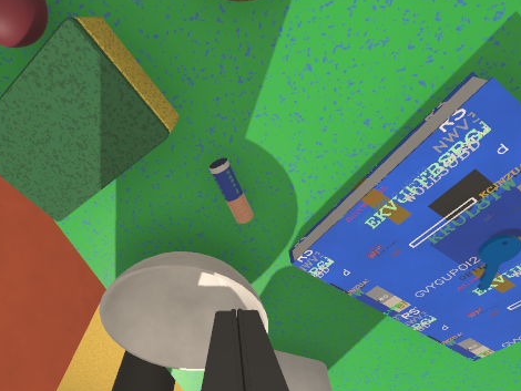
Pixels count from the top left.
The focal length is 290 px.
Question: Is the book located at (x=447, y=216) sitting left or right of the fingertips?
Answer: right

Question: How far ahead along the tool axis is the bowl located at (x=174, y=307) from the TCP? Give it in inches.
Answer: about 4.4 inches

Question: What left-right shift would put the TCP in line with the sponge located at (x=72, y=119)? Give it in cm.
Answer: left by 8.3 centimeters

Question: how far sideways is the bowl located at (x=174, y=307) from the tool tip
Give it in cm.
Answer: left by 4.9 centimeters

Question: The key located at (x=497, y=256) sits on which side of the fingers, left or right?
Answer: right

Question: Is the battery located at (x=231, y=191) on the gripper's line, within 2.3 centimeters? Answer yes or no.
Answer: yes

